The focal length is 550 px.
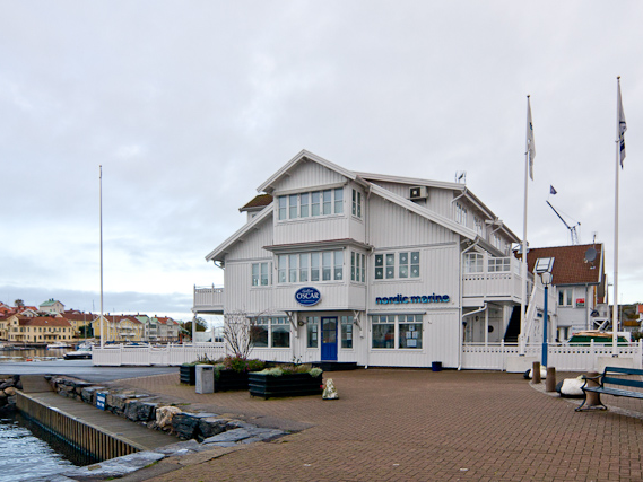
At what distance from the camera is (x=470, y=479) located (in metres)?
6.56

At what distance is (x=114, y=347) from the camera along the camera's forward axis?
31916mm

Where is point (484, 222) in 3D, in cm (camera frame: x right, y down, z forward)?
(948, -105, 3209)

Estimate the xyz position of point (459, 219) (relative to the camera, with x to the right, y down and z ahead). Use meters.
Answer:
(6.81, -1.06, 27.22)

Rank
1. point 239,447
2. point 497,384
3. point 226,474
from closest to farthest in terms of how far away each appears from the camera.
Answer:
point 226,474
point 239,447
point 497,384

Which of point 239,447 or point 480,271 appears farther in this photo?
point 480,271

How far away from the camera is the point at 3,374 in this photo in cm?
2645

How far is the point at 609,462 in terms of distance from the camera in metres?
7.12

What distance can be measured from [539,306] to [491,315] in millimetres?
3385

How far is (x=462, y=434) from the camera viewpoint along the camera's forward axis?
30.5ft

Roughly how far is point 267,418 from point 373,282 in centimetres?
1504

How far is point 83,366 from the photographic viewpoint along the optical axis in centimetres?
3182

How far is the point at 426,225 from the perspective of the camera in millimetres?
24874

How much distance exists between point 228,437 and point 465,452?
4.11 metres

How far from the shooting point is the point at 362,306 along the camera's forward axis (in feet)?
83.1

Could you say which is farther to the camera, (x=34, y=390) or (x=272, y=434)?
(x=34, y=390)

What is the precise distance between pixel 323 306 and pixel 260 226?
21.1 feet

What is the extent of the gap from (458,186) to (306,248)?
25.3 feet

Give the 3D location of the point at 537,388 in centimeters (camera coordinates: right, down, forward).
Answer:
(605, 415, 1546)

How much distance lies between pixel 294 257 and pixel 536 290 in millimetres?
11521

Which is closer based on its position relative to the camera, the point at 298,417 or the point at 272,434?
the point at 272,434

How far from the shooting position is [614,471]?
6686 millimetres

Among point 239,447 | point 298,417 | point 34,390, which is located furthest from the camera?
point 34,390
